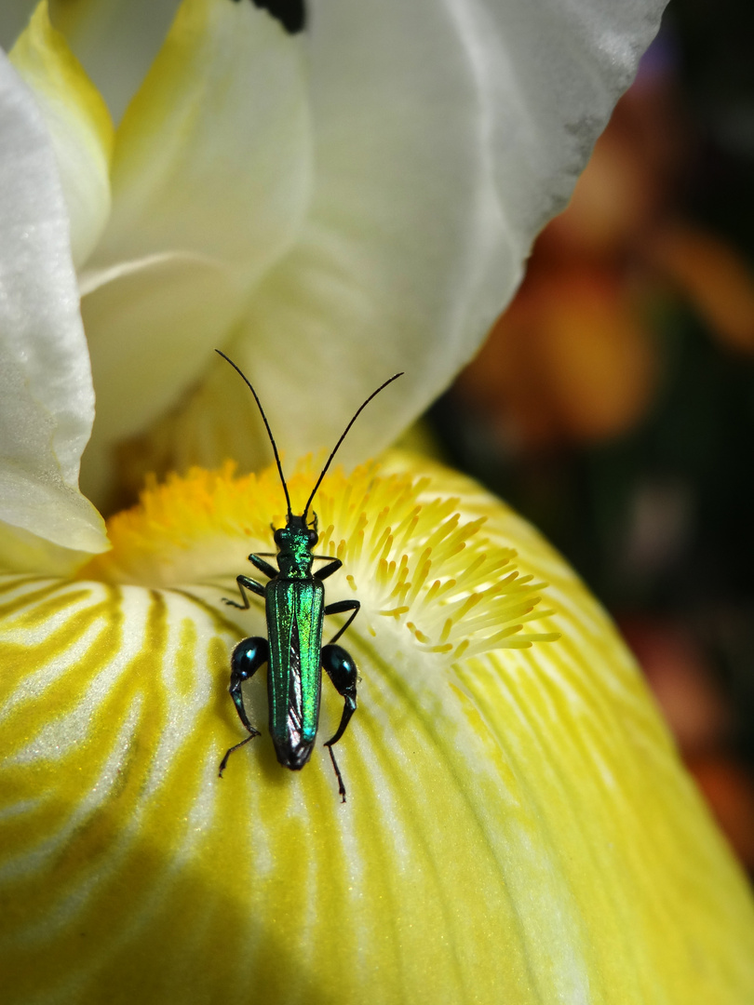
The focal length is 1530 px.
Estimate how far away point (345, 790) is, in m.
0.054
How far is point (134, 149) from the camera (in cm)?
6.1
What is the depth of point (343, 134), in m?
0.065
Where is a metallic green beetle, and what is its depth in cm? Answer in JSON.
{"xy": [296, 630], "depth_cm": 5.5}
